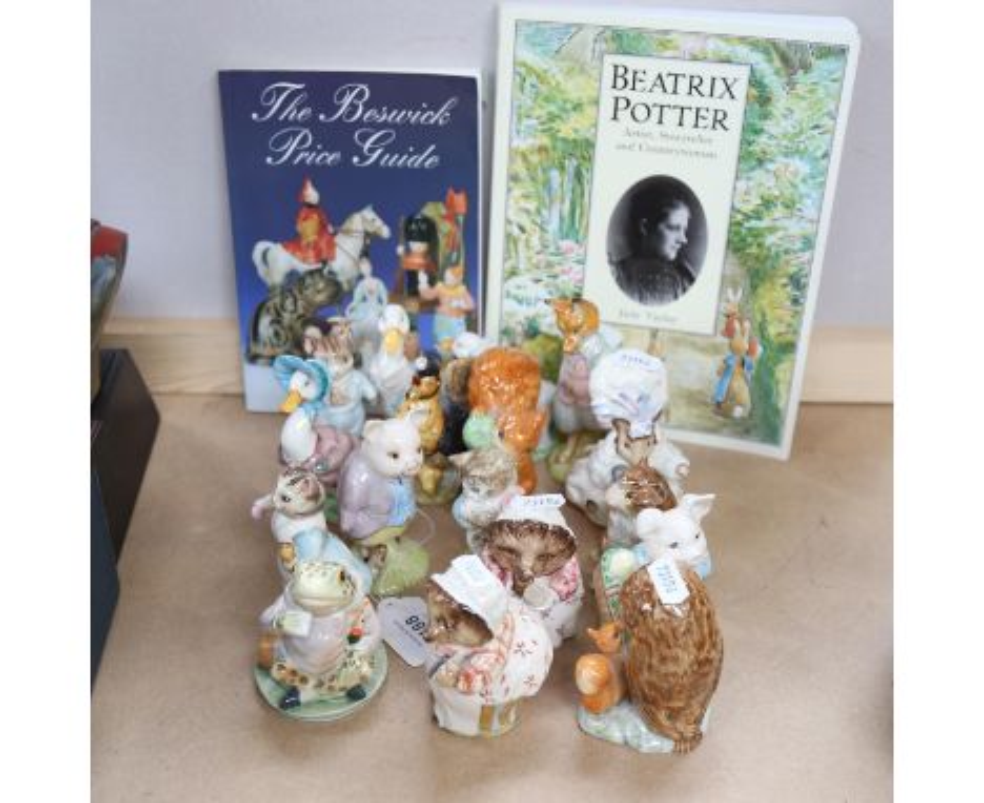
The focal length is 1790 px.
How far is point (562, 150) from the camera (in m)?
1.053
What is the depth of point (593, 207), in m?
1.067
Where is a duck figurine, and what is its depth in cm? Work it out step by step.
Pixel: (305, 423)
Edges: (291, 356), (329, 488)
Size in the image = sqrt((329 - 291)^2 + (488 - 356)^2) = 137 px
Actual size ≈ 7.6 cm
Distance from the camera = focal length * actual size / size in the image = 1790 * 7.6 / 137 = 99.3 cm
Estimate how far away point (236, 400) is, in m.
1.139
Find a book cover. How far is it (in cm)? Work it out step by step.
Pixel: (350, 209)
Edges: (274, 406), (383, 74)
Size in the image = sqrt((383 - 274)^2 + (406 - 74)^2) = 349 px
Actual size ≈ 20.9 cm
Distance from the camera = focal length * actual size / size in the image = 1790 * 20.9 / 349 = 107.2 cm
